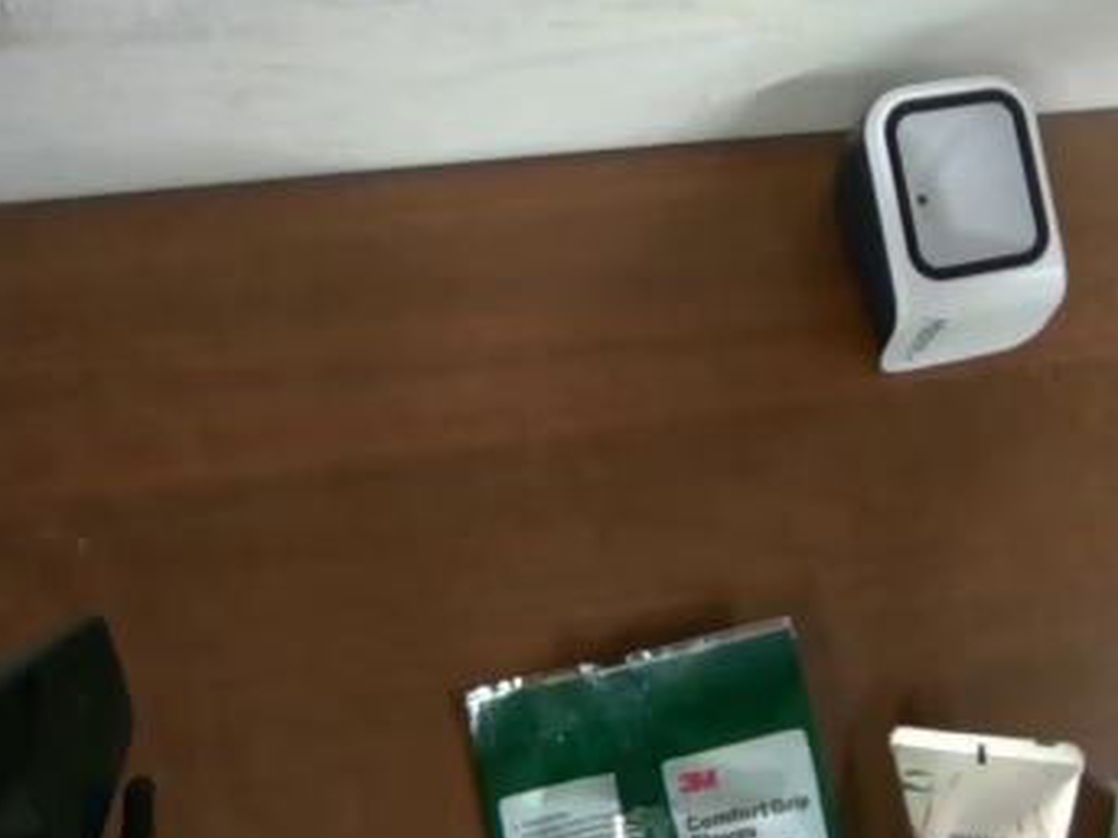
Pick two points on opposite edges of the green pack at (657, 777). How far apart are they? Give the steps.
Physical size ≈ 13.9 cm
Edges: (488, 812), (817, 746)
Apparent size = √((817 - 488)² + (812 - 746)²) = 336 px
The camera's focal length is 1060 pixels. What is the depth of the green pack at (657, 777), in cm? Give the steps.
Depth = focal length · physical size / apparent size = 1060 · 13.9 / 336 = 43.9 cm
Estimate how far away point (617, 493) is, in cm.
50.1
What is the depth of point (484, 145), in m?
0.551
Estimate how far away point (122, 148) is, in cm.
49.6
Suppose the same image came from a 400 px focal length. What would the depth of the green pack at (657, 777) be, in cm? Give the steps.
Depth = focal length · physical size / apparent size = 400 · 13.9 / 336 = 16.5 cm
